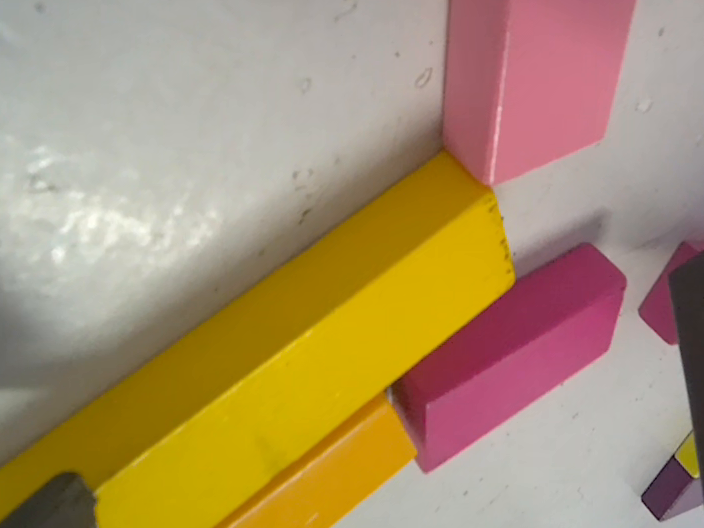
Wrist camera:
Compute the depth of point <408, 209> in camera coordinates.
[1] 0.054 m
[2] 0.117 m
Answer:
2
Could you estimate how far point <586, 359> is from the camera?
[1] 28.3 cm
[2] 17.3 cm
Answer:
2
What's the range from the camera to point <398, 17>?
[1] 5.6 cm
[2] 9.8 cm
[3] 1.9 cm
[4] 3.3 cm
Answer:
2
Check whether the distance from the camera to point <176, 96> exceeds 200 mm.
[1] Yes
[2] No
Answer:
2
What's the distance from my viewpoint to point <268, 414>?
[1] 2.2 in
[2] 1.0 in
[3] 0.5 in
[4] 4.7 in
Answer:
4
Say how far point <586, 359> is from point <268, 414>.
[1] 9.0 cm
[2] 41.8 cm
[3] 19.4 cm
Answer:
1
